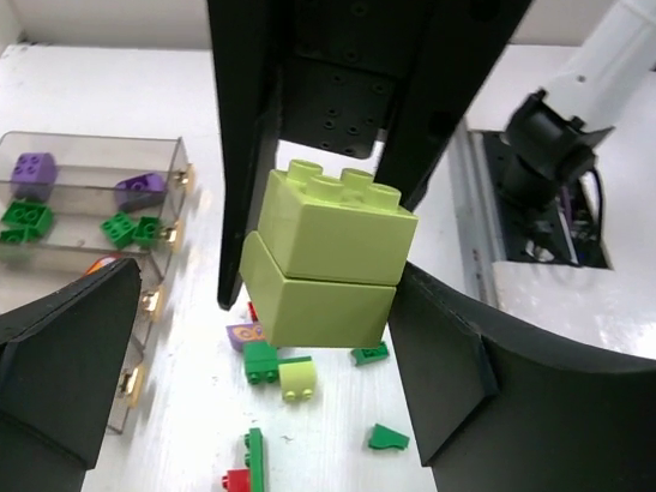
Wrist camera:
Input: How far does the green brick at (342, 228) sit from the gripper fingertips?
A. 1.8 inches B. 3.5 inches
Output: A.
